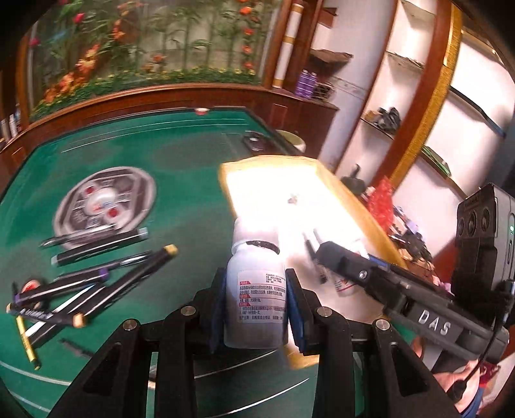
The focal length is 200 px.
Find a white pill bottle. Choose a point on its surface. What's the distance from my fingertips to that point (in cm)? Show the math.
Where the fingertips would meet: pixel (253, 273), depth ≈ 13.1 cm
White pill bottle: pixel (256, 320), depth ≈ 8.5 cm
Forward = object depth - fingertip depth = 8.5 - 13.1 = -4.6 cm
Right of the fingertips ≈ 0.1 cm
Down from the fingertips ≈ 1.2 cm
Straight-line distance = sqrt(forward^2 + right^2 + down^2) = sqrt((-4.6)^2 + 0.1^2 + 1.2^2) = 4.8 cm
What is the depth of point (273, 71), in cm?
110.9
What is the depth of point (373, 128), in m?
1.022
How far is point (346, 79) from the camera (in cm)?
115.5
